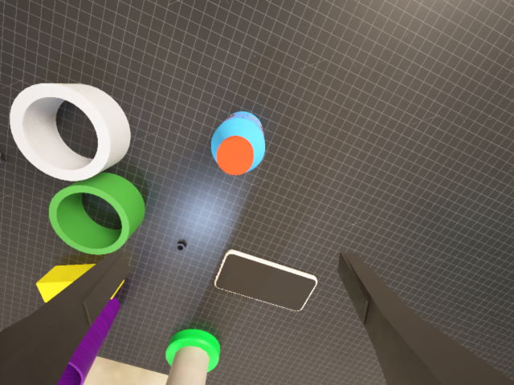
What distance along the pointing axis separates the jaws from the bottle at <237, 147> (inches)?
3.9 inches

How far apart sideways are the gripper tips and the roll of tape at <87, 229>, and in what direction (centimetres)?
Left 21.3 centimetres

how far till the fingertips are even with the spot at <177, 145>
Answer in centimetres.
22.1 centimetres

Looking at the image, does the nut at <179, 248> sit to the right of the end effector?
No

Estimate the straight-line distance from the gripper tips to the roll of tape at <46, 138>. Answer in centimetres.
30.6 centimetres

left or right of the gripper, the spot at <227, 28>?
Left

